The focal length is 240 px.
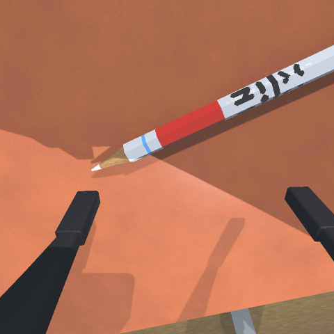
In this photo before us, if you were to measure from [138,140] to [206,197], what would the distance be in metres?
0.053

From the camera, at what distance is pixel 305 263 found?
6.34 inches

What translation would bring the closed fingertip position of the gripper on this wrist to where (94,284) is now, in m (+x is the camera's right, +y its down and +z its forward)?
(-0.062, 0.072, 0.067)

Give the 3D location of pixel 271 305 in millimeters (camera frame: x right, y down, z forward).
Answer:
(680, 898, 1555)

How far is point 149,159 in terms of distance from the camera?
0.409 feet

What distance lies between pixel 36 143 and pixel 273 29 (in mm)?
120

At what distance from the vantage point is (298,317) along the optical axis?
1.620 meters

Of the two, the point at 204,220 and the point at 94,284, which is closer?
the point at 204,220

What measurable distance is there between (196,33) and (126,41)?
0.029 metres

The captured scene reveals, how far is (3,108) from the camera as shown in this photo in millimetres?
112

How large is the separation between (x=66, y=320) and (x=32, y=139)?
15.2cm

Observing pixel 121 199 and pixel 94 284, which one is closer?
pixel 121 199

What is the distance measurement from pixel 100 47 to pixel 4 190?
0.310 feet

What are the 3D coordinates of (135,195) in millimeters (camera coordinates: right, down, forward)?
(-18, 16, 135)

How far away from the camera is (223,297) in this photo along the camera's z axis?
176mm

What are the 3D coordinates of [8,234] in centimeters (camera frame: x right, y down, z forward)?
(-9.8, 4.2, 14.7)

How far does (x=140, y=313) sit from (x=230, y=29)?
19.6 centimetres

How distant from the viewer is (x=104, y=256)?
0.513 ft

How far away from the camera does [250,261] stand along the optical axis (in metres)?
0.160

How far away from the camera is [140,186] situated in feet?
0.434

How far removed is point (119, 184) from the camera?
0.131 meters

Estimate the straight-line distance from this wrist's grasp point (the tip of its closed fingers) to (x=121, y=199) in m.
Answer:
0.051
